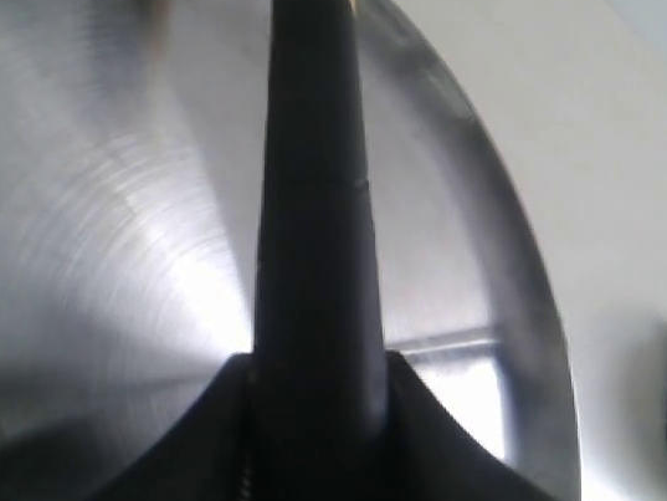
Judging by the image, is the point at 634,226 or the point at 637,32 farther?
the point at 637,32

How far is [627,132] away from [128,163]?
37.1cm

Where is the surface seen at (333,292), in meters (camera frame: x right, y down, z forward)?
(0.000, 0.006, 0.094)

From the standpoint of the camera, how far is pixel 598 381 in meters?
0.294

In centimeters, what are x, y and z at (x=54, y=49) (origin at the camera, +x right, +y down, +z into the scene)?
(-6.6, -4.8, 14.3)

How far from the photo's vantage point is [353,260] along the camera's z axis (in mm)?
98

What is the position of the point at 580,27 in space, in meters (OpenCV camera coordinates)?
(0.164, -0.148, 0.411)

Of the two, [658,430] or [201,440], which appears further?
[658,430]

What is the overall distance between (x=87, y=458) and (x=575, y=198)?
0.282 meters

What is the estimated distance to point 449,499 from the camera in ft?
0.233

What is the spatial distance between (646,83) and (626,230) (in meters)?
0.172

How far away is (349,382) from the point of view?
8.9 centimetres

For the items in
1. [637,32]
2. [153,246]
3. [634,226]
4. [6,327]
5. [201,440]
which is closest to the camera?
[201,440]

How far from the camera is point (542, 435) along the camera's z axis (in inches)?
9.09

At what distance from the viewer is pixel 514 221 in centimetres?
25.5

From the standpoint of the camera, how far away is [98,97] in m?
0.148

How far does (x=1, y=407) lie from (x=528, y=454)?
17.7cm

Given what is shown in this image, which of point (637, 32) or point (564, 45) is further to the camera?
point (637, 32)

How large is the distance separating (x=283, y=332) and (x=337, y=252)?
0.051 feet

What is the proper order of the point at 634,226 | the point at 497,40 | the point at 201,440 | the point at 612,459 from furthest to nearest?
1. the point at 634,226
2. the point at 497,40
3. the point at 612,459
4. the point at 201,440

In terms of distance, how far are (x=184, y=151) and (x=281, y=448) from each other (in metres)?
0.099

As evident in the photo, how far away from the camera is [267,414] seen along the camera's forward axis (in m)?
0.088

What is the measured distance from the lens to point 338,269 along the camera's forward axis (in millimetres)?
96
